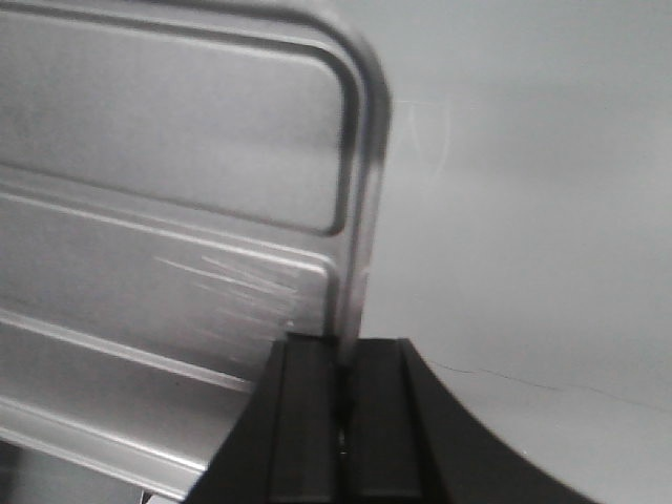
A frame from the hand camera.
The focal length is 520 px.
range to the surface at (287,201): 10.5 cm
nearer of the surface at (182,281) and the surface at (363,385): The surface at (363,385)
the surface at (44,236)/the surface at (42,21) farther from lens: The surface at (44,236)
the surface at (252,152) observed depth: 10.4 cm
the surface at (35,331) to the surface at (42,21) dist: 8.1 cm
